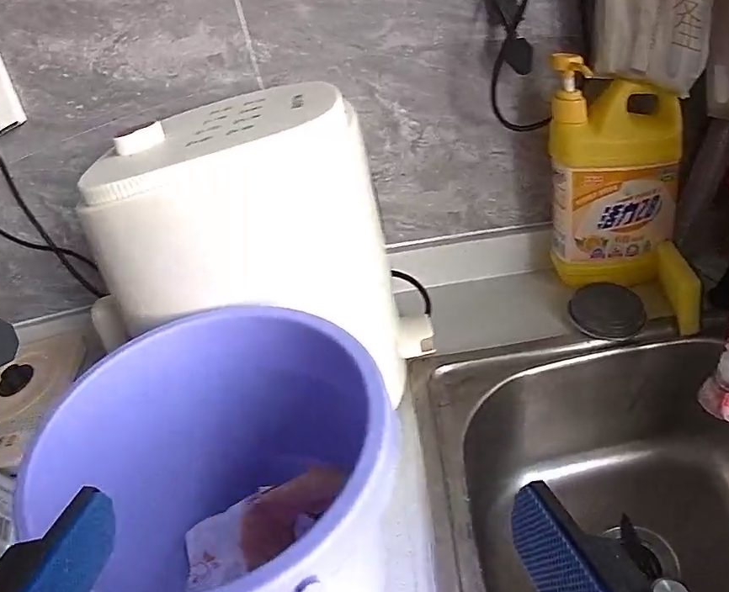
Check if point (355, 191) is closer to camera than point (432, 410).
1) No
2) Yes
2)
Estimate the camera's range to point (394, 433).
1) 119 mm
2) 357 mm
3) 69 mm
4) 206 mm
4)
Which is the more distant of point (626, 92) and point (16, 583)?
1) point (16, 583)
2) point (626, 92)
2)
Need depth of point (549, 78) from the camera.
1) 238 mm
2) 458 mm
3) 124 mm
2)
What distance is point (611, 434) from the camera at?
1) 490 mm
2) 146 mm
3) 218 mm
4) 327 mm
1)
